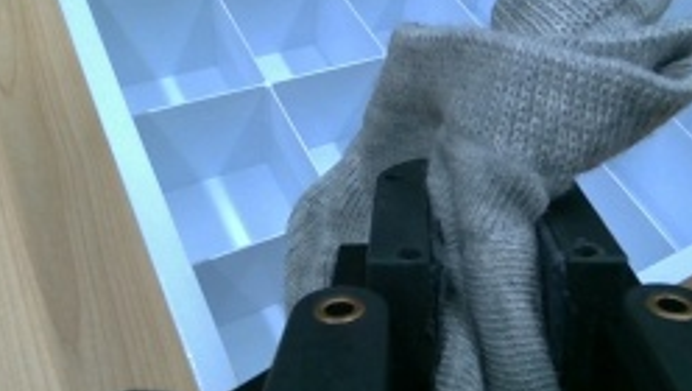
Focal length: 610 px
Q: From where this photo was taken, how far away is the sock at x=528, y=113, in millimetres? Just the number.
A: 75
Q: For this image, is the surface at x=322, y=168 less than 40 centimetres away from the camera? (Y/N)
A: Y
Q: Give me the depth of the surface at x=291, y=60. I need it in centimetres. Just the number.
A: 35.3
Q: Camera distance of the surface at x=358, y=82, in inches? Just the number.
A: 11.4
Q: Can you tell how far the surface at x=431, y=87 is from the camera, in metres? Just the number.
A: 0.084
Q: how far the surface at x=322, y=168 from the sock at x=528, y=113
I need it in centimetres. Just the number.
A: 23.4
